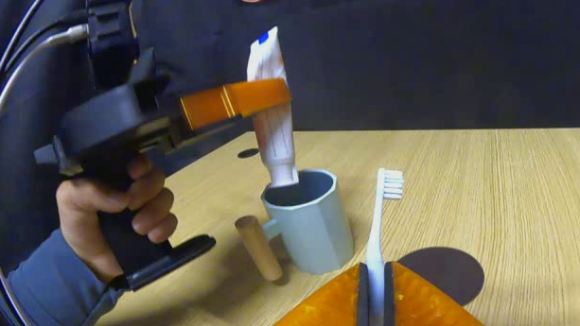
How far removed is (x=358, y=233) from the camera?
0.36 m

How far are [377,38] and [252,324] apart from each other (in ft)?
1.86

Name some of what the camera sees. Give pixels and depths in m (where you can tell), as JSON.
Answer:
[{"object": "dark round coaster", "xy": [451, 270], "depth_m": 0.254}, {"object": "light-blue cup", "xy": [309, 224], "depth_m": 0.281}, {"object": "wooden desktop", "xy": [538, 223], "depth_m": 0.258}, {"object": "toothpaste tube", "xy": [273, 112]}, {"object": "toothbrush", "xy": [376, 247]}]

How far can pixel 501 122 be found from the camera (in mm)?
485

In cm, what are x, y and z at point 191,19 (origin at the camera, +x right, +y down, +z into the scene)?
(-30.6, -43.8, 74.5)

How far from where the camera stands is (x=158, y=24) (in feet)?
2.61

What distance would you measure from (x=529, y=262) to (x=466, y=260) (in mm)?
67

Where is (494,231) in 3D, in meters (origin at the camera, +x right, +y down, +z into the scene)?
(0.225, 0.096, 0.282)

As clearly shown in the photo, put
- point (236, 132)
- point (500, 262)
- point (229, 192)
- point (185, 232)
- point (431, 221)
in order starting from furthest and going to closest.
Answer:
point (236, 132) > point (229, 192) > point (185, 232) > point (431, 221) > point (500, 262)

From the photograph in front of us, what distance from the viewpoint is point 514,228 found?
271mm

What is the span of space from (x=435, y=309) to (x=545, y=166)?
1.382 feet

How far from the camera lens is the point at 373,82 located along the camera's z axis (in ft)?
1.95

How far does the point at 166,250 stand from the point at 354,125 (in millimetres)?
568

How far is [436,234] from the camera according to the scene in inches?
12.36

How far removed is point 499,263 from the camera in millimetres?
239

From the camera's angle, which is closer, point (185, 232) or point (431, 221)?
point (431, 221)

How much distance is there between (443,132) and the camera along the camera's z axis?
564 millimetres

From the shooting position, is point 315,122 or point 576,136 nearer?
point 576,136
